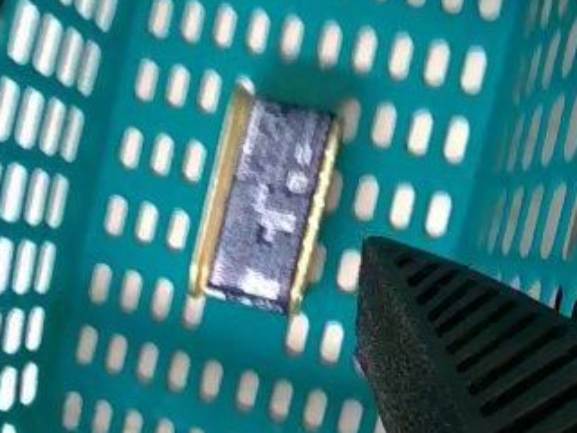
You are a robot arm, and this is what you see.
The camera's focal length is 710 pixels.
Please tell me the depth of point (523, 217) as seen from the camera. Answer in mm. 290 millimetres.
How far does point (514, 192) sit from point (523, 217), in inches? 0.7 inches.
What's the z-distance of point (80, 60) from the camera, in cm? 34.0 centimetres.
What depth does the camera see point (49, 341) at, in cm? 36.8 centimetres.
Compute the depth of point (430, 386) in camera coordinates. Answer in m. 0.100 metres.
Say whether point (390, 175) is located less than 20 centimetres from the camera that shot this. No.
